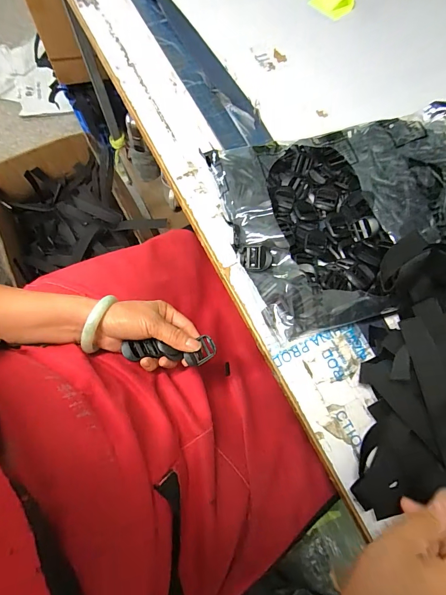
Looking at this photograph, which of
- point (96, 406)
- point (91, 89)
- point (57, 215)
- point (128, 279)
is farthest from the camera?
point (91, 89)

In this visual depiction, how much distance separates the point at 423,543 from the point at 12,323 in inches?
16.65

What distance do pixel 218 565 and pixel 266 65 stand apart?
2.271ft

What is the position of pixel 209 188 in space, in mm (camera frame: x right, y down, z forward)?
(-18, -153, 470)

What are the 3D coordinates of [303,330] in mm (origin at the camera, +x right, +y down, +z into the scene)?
(99, 41, 401)

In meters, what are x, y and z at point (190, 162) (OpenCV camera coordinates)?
(-0.047, -0.195, 0.483)

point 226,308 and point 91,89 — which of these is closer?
point 226,308

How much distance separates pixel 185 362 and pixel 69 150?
79.3 centimetres

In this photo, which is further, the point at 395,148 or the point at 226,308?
the point at 226,308

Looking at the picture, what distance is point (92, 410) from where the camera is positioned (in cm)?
29.6

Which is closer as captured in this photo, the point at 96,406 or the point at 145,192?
the point at 96,406

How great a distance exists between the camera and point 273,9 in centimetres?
64.0

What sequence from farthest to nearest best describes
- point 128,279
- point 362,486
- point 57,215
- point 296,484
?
point 57,215 > point 128,279 > point 296,484 > point 362,486

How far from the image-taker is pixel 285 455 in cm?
42.6

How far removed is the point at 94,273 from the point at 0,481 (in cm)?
33.7

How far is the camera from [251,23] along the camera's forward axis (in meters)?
0.653

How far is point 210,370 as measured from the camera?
0.513 meters

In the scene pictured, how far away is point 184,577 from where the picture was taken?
31.7 centimetres

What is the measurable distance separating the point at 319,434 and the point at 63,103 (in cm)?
153.4

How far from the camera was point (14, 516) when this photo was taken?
173 millimetres

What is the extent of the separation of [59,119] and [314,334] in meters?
1.463

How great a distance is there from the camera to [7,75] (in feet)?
4.654

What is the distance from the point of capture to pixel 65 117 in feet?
4.541
